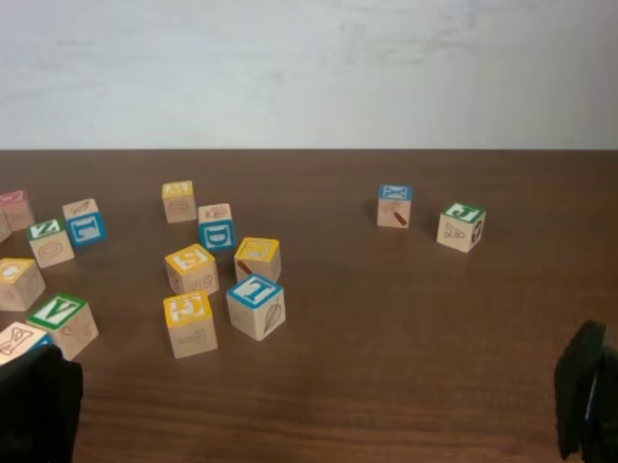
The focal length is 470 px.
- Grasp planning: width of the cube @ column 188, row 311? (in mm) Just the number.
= 30
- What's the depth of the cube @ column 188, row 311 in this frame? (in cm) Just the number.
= 31.5
